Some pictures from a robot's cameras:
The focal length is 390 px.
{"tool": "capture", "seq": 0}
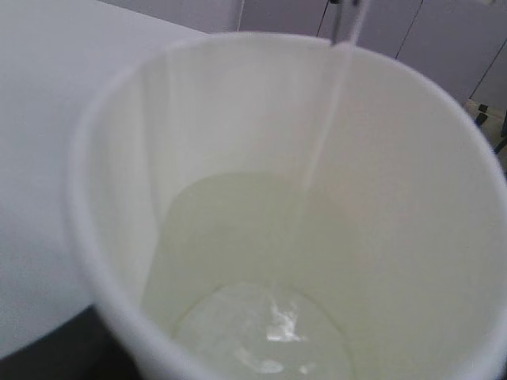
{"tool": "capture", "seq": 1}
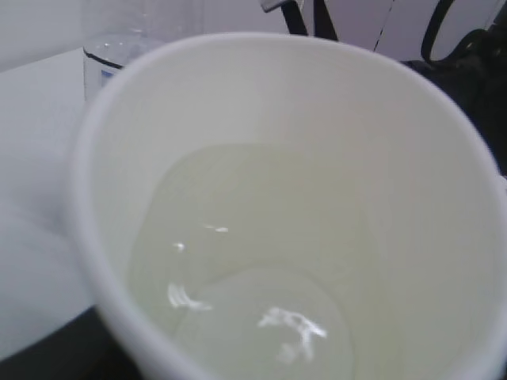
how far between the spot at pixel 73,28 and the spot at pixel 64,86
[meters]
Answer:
0.12
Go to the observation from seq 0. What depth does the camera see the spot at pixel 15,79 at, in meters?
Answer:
0.35
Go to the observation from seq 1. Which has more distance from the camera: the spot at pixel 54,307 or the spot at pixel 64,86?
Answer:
spot at pixel 64,86
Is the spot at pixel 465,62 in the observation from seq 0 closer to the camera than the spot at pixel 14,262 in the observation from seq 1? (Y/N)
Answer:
N.
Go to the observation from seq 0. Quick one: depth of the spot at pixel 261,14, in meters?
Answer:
1.74
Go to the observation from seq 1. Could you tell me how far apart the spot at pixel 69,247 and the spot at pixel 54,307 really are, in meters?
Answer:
0.05
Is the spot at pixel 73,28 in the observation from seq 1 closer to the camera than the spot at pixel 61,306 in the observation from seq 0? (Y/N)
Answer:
N.
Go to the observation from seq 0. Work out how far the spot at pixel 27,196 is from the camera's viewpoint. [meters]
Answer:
0.25
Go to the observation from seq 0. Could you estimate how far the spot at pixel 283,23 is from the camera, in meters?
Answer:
1.75
